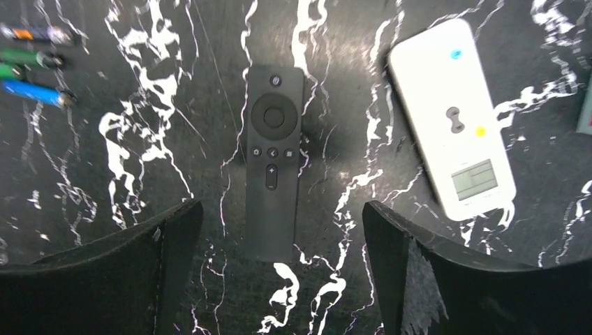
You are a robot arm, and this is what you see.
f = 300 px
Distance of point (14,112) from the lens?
Somewhere near 22.9 centimetres.

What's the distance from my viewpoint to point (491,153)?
20.1 centimetres, roughly.

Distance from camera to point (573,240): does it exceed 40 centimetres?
no

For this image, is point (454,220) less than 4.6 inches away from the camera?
no

